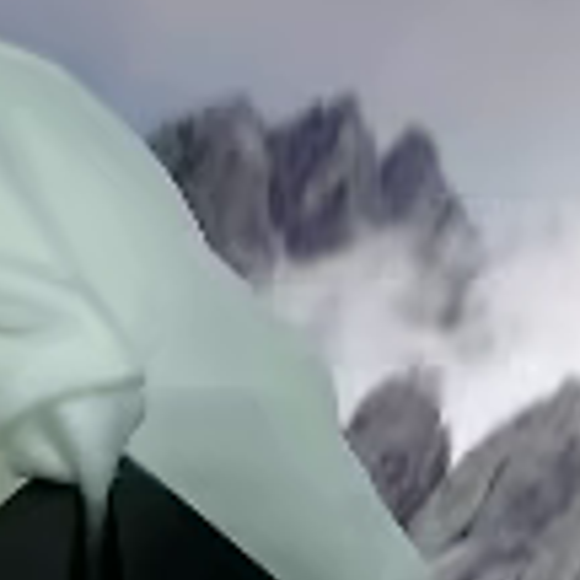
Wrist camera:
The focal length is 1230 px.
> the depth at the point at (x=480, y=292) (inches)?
25.0 in
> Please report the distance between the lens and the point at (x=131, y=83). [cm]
74.9 cm
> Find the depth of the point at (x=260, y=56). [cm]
74.1 cm
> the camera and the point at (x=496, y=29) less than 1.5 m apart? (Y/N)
Y
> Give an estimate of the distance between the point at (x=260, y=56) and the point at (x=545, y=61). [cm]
15.9 cm
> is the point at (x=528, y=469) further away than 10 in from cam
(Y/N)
Y
